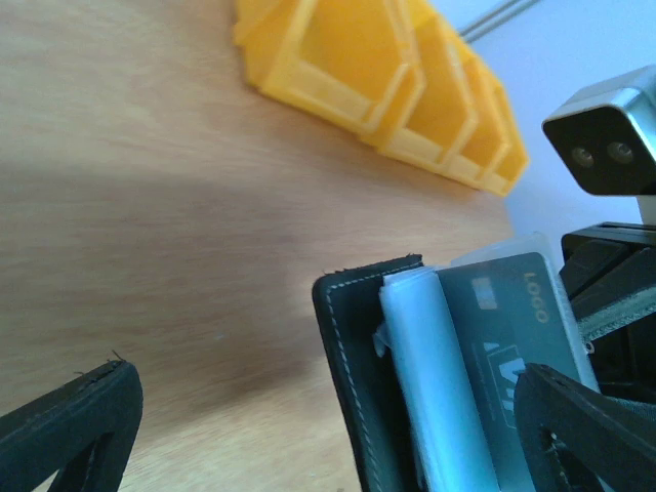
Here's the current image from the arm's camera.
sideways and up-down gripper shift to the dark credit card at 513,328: right: 5 cm, up: 1 cm
